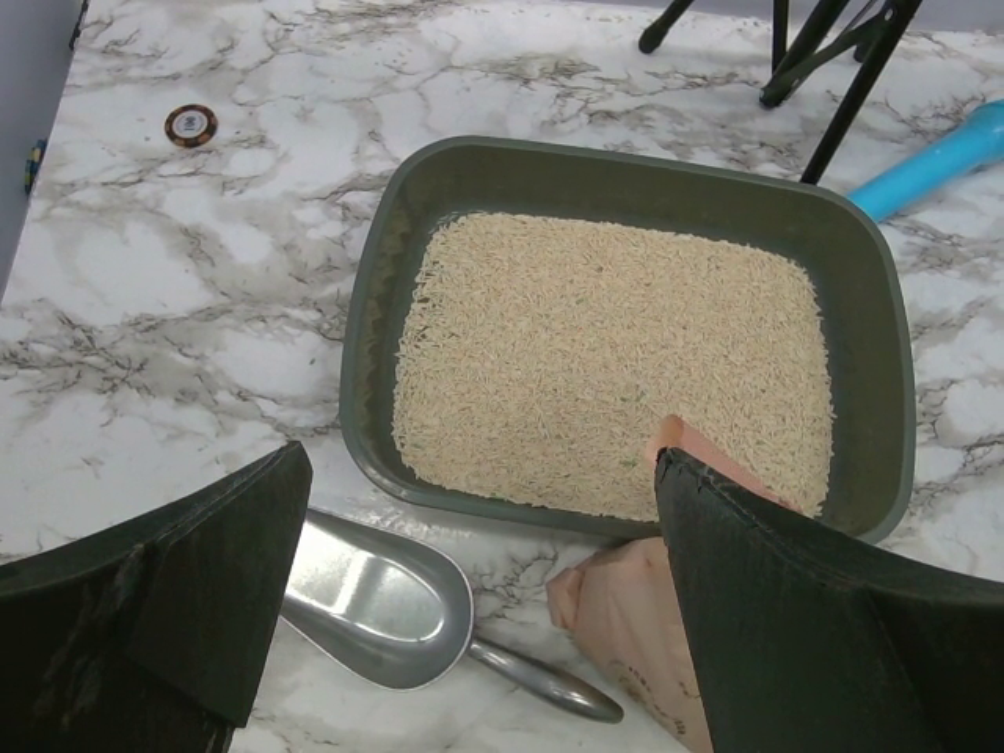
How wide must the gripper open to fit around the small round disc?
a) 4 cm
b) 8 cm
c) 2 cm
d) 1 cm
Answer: a
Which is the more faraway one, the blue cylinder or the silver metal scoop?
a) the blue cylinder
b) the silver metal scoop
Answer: a
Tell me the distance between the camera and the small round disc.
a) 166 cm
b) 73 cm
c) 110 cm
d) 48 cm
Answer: d
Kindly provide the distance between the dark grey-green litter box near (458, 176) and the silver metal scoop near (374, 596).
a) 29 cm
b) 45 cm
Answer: a
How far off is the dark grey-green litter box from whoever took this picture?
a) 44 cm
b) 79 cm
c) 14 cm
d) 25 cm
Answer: a
